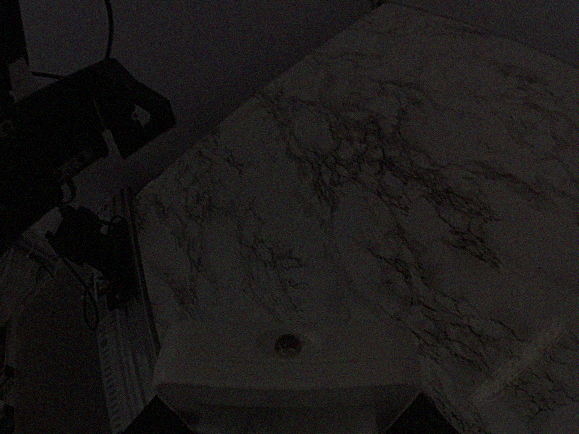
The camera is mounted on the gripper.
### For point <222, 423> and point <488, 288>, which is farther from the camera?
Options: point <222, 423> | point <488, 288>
point <488, 288>

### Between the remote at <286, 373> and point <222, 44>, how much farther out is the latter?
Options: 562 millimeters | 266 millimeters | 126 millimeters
562 millimeters

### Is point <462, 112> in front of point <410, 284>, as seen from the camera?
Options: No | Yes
No

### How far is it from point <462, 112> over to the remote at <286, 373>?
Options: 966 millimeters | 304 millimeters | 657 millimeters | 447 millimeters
447 millimeters

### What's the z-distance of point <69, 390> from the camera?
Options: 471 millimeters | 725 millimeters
471 millimeters

